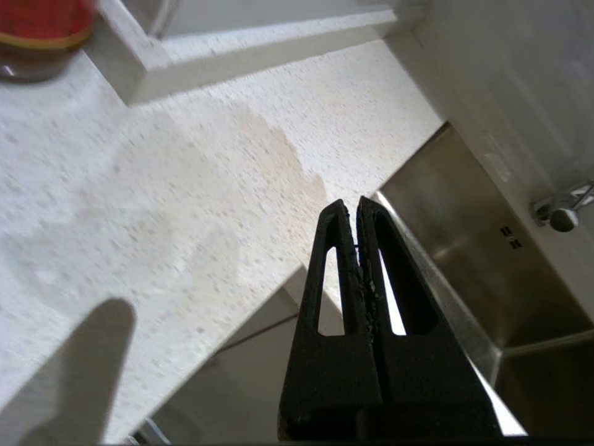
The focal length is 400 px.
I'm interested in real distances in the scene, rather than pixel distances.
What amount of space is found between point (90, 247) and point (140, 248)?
29 millimetres

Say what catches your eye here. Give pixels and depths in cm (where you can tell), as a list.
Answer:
- red container (11,30)
- steel sink (487,266): 77.3 cm

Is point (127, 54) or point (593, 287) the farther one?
point (593, 287)

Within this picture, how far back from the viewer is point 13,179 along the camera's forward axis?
24.7cm

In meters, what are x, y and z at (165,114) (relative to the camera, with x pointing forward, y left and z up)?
(0.343, 0.108, 0.090)

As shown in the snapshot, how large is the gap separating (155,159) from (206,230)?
6.8 cm

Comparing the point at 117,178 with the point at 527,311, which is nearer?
the point at 117,178

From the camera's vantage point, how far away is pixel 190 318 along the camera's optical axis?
27.8 centimetres

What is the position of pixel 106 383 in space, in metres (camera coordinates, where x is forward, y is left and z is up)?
(0.226, 0.104, -0.088)

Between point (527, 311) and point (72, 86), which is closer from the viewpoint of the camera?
point (72, 86)

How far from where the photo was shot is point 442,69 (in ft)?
2.45

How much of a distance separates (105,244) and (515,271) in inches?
28.64

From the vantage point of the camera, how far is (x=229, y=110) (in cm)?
39.3

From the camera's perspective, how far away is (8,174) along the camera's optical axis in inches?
9.72

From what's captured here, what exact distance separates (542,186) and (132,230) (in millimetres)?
724

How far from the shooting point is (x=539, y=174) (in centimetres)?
71.9

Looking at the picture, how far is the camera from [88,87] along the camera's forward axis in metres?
0.31

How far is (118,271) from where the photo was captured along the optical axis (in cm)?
26.1
